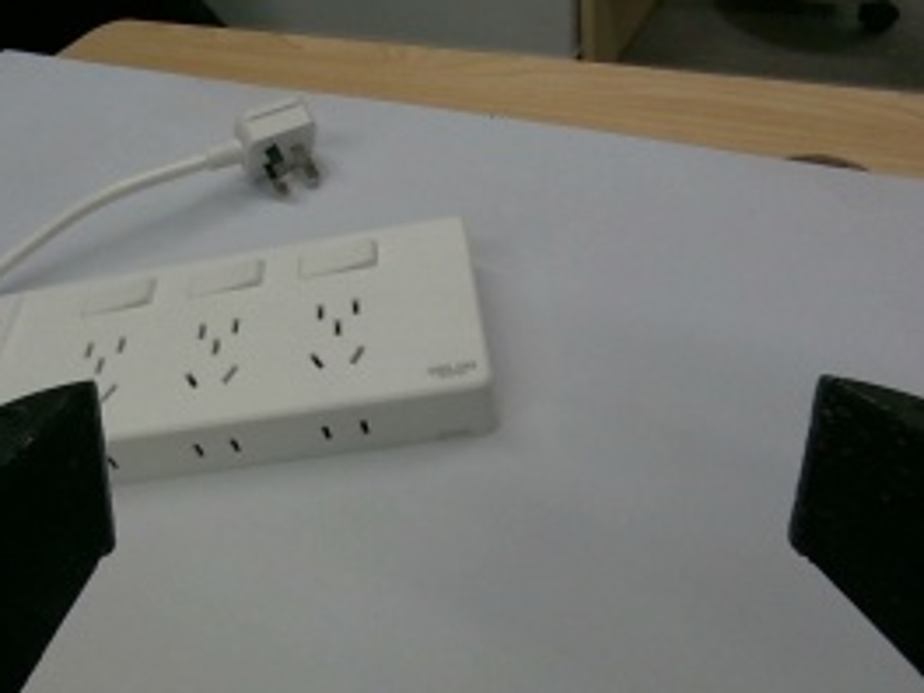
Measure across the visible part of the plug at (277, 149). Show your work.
Actual size ≈ 3.6 cm
Edge pixels: (242, 158), (313, 140)
Apparent size = √((313 - 242)² + (158 - 140)²) = 73 px
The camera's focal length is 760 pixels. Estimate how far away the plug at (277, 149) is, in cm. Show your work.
Depth = focal length · actual size / apparent size = 760 · 3.6 / 73 = 37.5 cm
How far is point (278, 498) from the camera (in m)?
0.248
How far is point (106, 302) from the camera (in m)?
0.296
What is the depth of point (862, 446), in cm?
8.4
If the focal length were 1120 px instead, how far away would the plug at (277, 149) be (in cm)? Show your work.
Depth = focal length · actual size / apparent size = 1120 · 3.6 / 73 = 55.2 cm
